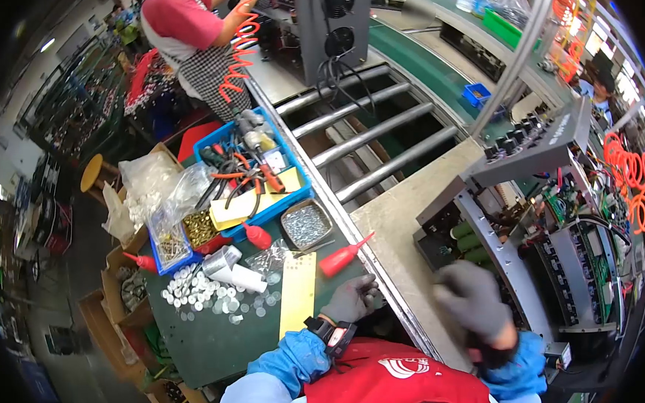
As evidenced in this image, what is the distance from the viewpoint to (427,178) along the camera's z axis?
0.687 meters

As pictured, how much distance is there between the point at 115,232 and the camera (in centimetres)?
48.5

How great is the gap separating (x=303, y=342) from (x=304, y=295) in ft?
0.687

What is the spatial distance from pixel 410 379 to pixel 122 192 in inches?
38.88

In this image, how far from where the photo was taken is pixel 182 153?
3.580 ft

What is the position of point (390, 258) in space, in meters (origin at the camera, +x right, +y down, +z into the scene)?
(0.189, 0.156, 0.598)

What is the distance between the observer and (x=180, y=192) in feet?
1.855

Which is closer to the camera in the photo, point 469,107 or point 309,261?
point 309,261

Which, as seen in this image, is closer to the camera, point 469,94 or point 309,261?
point 309,261

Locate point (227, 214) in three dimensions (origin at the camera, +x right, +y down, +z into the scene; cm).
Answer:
(-24.2, 3.4, 54.8)

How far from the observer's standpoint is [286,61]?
92.8 cm

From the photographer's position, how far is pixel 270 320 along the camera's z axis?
53.0 centimetres

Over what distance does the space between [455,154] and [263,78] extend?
89.0 centimetres

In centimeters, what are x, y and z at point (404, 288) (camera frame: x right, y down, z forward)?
(22.2, 23.7, 56.0)

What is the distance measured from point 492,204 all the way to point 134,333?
1453mm

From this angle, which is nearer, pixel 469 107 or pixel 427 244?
pixel 427 244

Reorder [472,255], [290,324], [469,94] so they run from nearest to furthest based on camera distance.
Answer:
[472,255]
[290,324]
[469,94]

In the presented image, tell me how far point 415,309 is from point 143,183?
87.5cm

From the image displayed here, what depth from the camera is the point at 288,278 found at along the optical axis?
1.896 feet

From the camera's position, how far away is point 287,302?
0.550 meters

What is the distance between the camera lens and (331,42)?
0.690m

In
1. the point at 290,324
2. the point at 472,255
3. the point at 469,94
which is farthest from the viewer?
the point at 469,94

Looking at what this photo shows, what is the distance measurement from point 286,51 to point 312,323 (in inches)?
43.49
